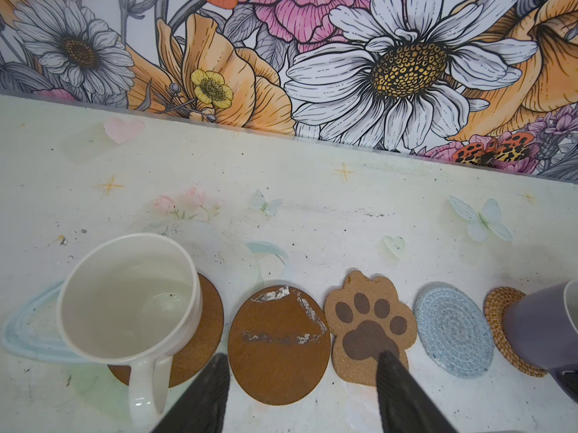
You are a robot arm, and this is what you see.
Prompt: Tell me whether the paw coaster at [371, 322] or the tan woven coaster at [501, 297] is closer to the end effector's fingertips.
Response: the paw coaster

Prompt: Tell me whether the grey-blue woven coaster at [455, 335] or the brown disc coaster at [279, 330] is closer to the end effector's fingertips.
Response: the brown disc coaster

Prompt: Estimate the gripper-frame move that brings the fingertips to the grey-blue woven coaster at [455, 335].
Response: 187 mm right, 176 mm down and 165 mm forward

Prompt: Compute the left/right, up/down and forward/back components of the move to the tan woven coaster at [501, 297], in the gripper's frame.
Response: 280 mm right, 169 mm down and 221 mm forward

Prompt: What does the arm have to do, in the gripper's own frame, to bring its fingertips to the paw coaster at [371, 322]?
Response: 78 mm right, 150 mm down and 160 mm forward

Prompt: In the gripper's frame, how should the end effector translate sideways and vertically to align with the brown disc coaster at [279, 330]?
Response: 28 mm left and 133 mm down

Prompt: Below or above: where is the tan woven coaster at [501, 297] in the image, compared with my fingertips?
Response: above

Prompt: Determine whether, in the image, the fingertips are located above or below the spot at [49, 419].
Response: above

